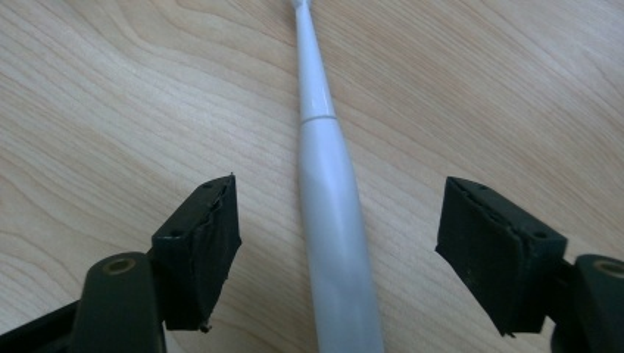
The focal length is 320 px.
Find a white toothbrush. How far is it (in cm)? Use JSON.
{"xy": [343, 286], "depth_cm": 11.9}
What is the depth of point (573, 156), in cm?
16.4
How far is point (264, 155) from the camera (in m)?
0.147
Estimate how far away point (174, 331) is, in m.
0.130
